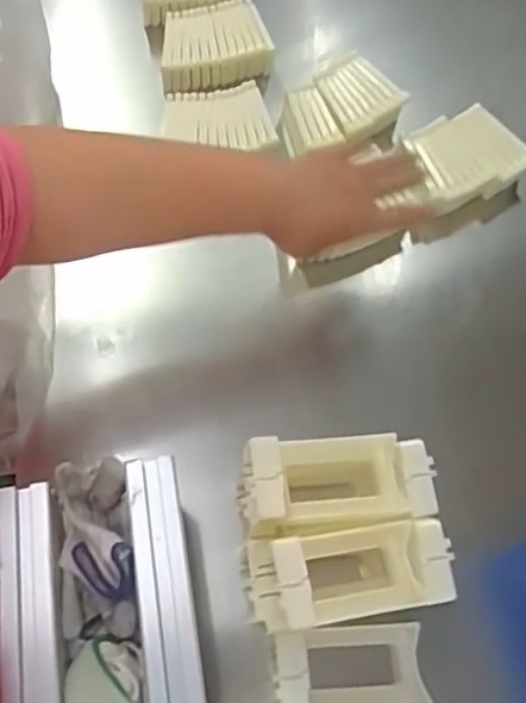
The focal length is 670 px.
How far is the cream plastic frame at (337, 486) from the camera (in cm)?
44.8
